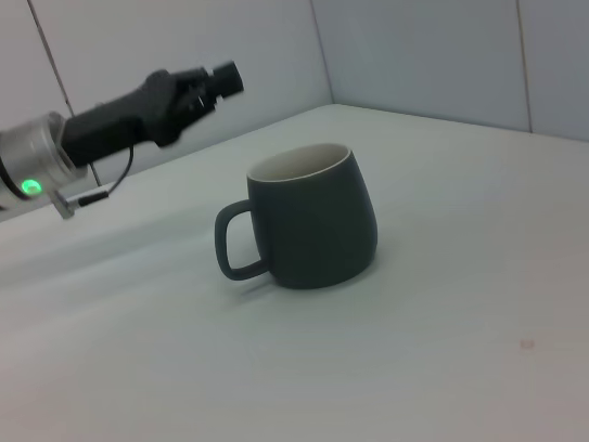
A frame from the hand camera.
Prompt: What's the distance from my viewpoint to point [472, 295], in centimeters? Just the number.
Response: 43

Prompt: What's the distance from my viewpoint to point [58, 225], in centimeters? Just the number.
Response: 77

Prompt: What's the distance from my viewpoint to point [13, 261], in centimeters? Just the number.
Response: 69

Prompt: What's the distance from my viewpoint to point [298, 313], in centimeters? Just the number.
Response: 46

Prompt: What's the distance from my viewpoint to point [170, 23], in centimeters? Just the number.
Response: 88

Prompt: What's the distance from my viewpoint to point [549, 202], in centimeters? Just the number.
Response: 53

